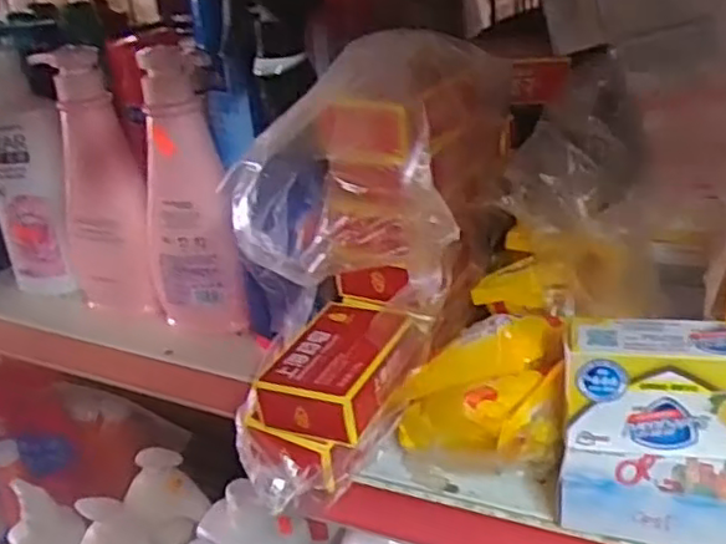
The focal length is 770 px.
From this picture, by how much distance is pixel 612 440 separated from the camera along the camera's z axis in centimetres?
39.3

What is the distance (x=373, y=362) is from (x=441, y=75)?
0.172 m

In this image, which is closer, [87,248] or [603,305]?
[603,305]

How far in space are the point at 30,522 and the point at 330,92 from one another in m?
0.638

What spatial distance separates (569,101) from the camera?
476 millimetres

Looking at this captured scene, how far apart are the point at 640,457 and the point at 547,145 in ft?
0.606

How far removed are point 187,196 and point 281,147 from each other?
181 mm

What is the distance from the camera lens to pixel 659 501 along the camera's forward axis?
375 millimetres

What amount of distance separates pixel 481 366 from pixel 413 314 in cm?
5.5

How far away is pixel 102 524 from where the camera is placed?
2.496 ft

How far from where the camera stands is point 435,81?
447 mm

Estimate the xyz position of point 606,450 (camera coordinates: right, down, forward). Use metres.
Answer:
(0.127, 0.093, 0.396)

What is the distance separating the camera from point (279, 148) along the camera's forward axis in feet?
1.333

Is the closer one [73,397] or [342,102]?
[342,102]

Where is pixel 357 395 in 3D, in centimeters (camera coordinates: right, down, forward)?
(-0.3, 6.8, 42.2)

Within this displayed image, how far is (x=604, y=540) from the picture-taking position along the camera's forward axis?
1.274 ft

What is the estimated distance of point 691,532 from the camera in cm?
37.3

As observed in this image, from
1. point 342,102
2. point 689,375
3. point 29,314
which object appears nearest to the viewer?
point 689,375

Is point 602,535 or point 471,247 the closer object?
point 602,535

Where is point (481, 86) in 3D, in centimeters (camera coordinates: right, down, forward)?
(7.5, -11.6, 48.3)

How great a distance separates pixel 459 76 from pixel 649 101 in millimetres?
126

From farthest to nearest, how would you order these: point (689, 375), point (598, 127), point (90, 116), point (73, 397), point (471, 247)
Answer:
point (73, 397), point (90, 116), point (471, 247), point (598, 127), point (689, 375)

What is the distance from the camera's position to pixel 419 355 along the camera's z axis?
18.41 inches
